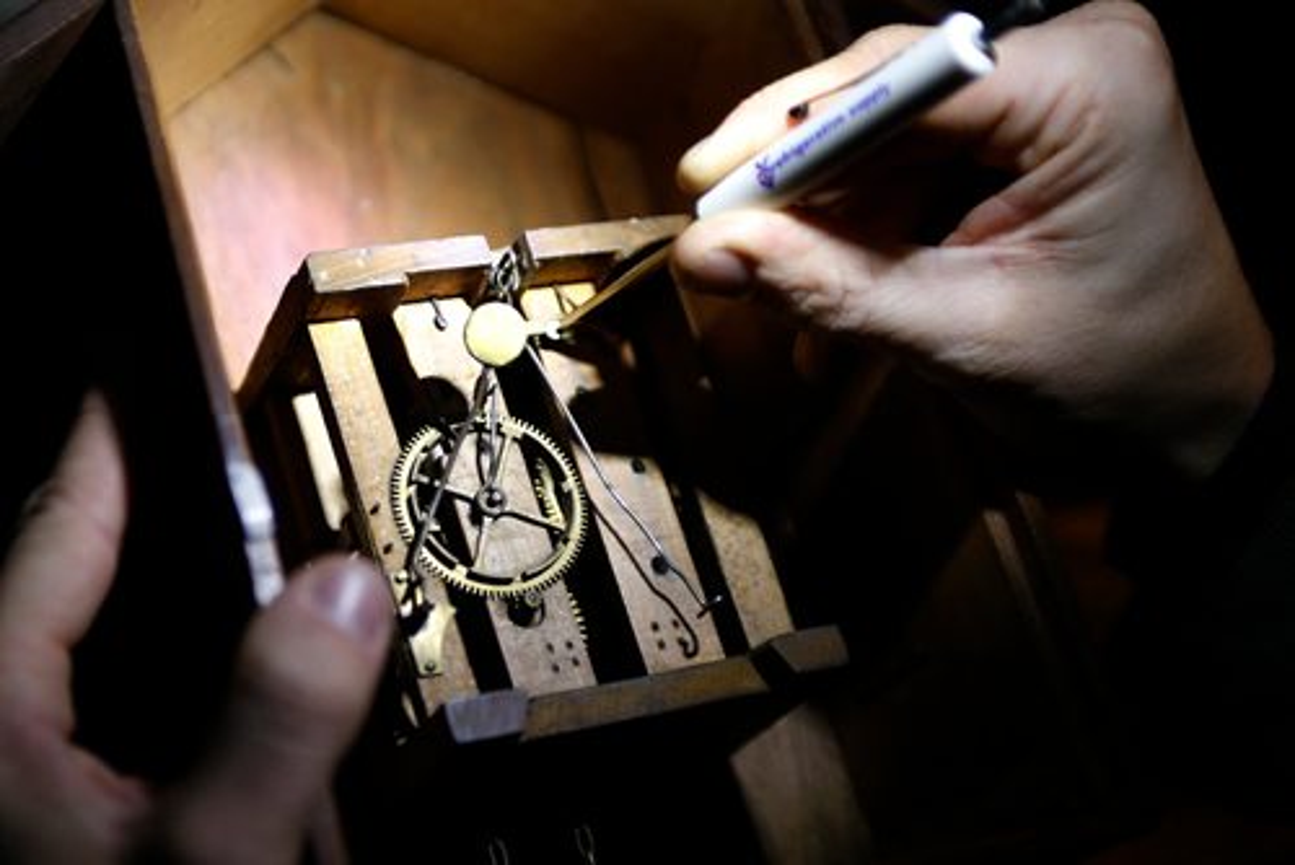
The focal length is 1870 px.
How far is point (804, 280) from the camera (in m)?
0.50
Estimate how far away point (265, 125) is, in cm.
65.7
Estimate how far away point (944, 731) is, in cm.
65.6
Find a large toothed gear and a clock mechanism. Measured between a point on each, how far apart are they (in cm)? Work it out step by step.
Large toothed gear: pixel (490, 506), depth ≈ 53.9 cm
Clock mechanism: pixel (524, 477), depth ≈ 55.7 cm
Difference in the image plane ≈ 1.2 cm
Depth difference = 55.7 − 53.9 = 1.8 cm
Distance = √(difference in the image plane² + depth difference²) = √(1.2² + 1.8²) = 2.2 cm
